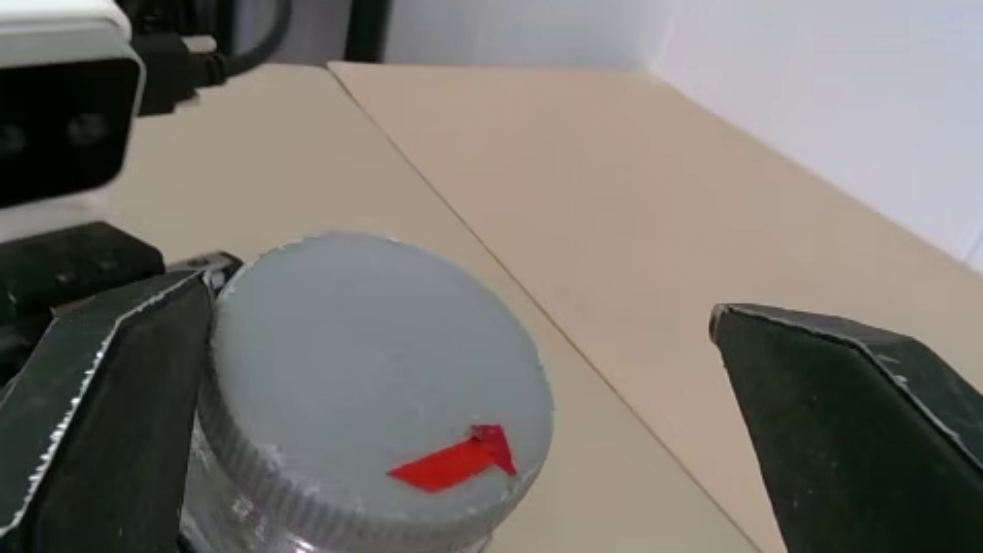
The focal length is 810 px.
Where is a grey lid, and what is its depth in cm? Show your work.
Pixel: (361, 353)
Opposite edges: (216, 370), (550, 424)
Size in the image = √((550 − 216)² + (424 − 370)²) = 338 px
Real size ≈ 4.2 cm
Distance from the camera = focal length × real size ÷ size in the image = 810 × 4.2 ÷ 338 = 10.1 cm
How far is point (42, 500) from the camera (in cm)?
5.8
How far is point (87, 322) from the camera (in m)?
0.075
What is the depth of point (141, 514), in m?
0.074
